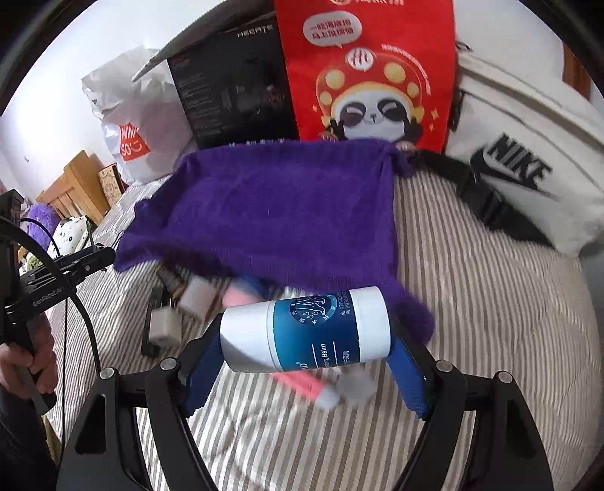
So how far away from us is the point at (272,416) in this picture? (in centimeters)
14.6cm
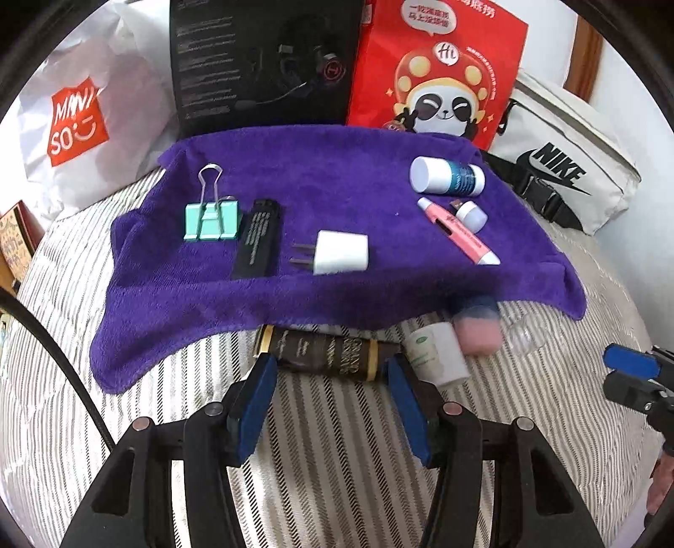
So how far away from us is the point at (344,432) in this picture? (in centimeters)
11.4cm
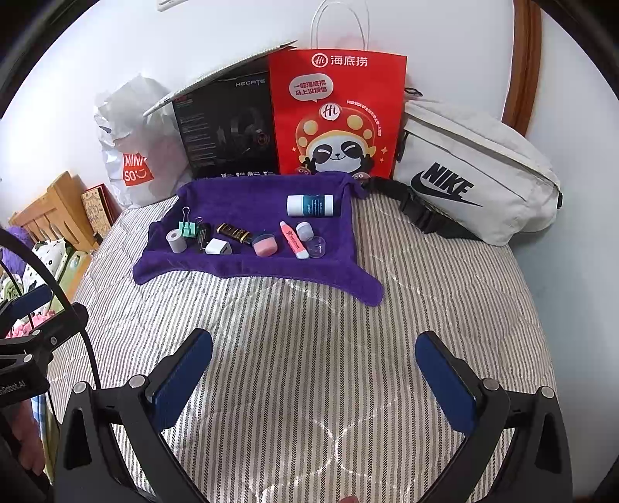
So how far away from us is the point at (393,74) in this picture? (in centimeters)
28.5cm
